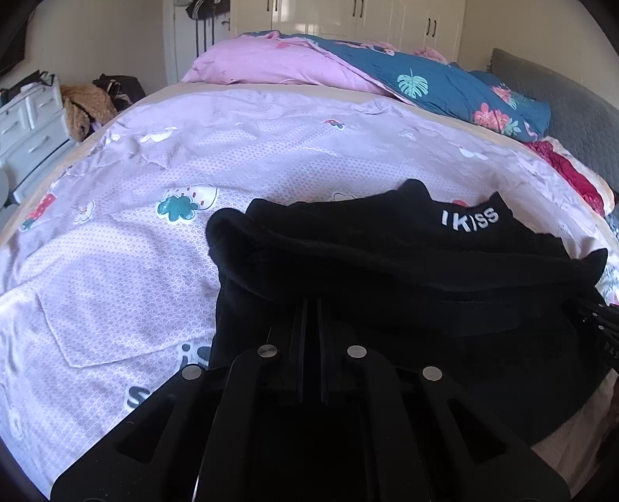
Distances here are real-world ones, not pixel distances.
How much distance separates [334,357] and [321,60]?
98.1 cm

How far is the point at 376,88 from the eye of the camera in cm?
71.4

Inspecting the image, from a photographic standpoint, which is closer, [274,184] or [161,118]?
[274,184]

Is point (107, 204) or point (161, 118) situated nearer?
point (107, 204)

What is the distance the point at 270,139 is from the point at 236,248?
226 mm

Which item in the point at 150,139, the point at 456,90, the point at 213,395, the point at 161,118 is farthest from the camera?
the point at 456,90

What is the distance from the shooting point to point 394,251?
0.526 ft

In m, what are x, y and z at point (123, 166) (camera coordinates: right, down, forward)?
(-0.261, -0.118, 0.250)

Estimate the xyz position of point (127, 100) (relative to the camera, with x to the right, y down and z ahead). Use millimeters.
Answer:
(-1354, -1107, 1133)

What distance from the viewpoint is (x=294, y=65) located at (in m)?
0.715

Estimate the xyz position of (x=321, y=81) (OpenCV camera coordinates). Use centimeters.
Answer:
(4.3, -63.8, 74.8)

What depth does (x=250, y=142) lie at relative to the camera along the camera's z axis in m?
0.295

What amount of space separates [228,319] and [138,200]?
0.578ft

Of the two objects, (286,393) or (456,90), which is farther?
(456,90)

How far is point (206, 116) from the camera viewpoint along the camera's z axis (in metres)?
0.345

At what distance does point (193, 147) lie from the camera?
0.284 metres

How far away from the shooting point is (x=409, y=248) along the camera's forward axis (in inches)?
6.50

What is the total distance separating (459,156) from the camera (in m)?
0.353

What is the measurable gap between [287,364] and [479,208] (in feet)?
0.915

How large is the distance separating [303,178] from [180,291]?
16.3 centimetres

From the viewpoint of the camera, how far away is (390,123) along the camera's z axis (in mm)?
421

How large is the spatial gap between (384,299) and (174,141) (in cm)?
34.9

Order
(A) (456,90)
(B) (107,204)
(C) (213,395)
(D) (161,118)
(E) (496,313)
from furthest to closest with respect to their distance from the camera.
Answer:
(A) (456,90) > (D) (161,118) > (B) (107,204) > (E) (496,313) > (C) (213,395)
